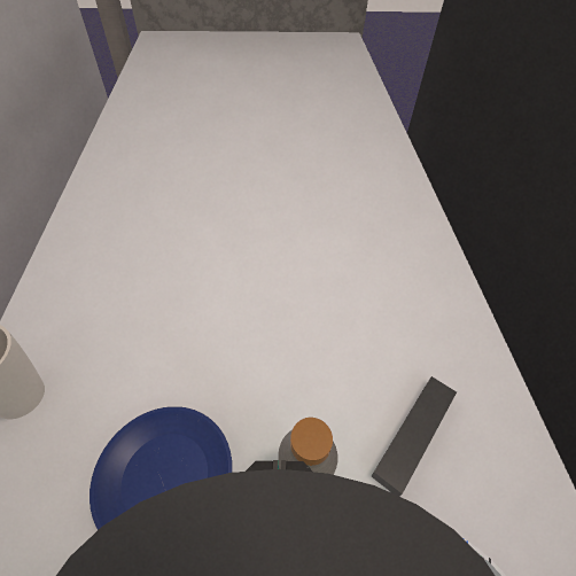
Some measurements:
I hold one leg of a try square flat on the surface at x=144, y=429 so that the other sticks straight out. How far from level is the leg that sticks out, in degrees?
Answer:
63 deg
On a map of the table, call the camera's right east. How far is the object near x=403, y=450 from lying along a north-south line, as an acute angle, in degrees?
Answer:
36 deg
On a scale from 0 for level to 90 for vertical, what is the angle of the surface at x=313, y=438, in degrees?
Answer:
0 deg
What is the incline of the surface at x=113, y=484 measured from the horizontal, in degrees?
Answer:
25 deg
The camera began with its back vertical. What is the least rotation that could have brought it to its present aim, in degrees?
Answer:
51 deg
